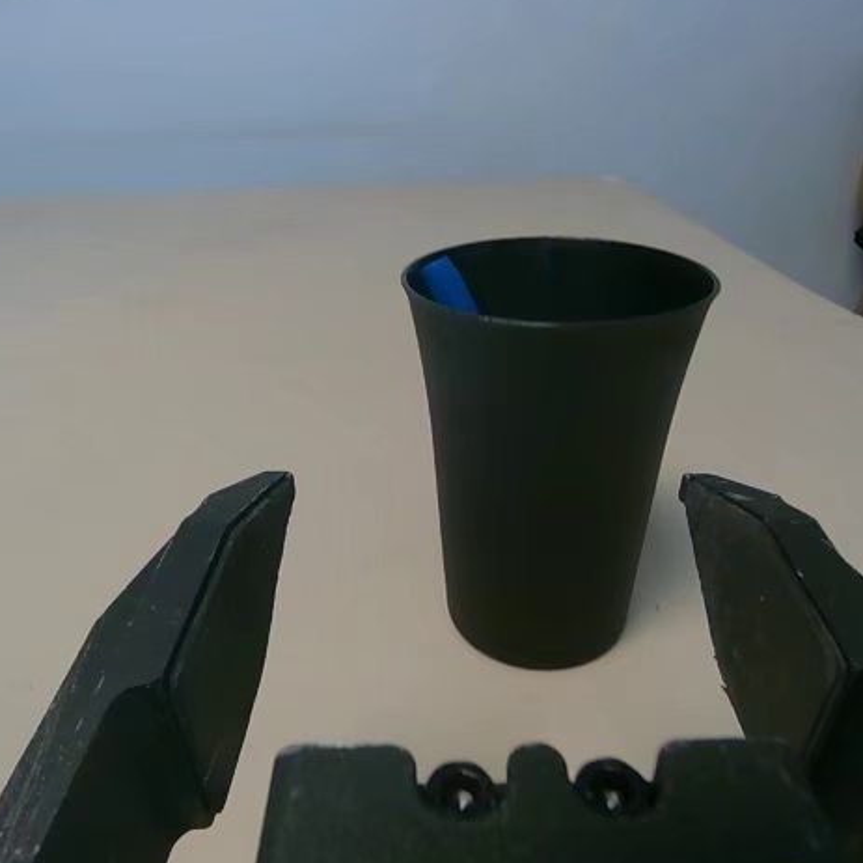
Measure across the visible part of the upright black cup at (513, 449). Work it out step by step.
Real span ≈ 13.2 cm
Opposite edges: (462, 632), (573, 239)
Apparent span = sqrt((573 - 462)^2 + (632 - 239)^2) = 408 px
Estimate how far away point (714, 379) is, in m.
0.42
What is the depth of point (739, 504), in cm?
10.6
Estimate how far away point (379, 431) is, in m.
0.37
